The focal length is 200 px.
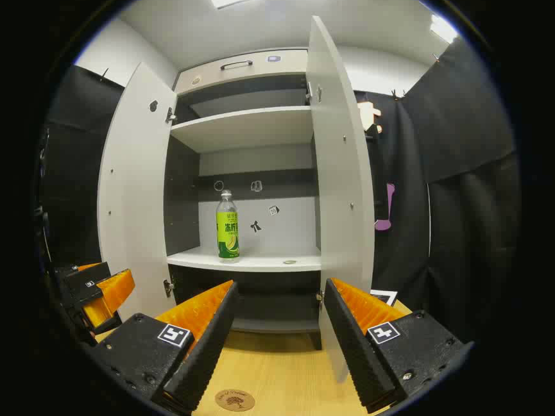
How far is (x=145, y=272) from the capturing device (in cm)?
38.2

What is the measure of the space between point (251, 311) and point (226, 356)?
0.665 ft

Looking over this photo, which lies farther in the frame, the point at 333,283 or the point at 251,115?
the point at 251,115

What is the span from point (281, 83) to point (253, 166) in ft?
1.308

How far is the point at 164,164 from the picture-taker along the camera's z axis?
1.683 feet

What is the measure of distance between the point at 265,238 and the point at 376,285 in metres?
0.653

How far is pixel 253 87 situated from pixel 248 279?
0.810 meters

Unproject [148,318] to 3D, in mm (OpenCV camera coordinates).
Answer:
(-68, 65, 65)

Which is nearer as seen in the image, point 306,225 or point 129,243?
point 129,243

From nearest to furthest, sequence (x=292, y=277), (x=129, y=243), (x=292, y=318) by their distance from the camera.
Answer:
(x=129, y=243) → (x=292, y=318) → (x=292, y=277)

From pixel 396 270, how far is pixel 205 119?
3.703 ft

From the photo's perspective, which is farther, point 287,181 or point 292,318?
point 287,181

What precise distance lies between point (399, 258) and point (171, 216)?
3.447ft

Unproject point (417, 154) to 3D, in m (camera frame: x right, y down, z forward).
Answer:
(0.781, -0.354, 0.815)

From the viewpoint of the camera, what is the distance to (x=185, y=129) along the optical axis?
51.7 cm

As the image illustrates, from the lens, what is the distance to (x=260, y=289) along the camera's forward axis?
70.8 centimetres

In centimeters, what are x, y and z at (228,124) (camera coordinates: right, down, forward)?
(-15.1, -29.4, 53.2)

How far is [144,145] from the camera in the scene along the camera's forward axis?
0.396m

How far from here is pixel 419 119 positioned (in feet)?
2.447

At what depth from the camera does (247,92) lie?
559 millimetres

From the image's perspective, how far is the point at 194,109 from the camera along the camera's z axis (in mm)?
622

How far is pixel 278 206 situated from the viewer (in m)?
0.750

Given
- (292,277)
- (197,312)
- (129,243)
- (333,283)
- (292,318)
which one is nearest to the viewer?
(197,312)
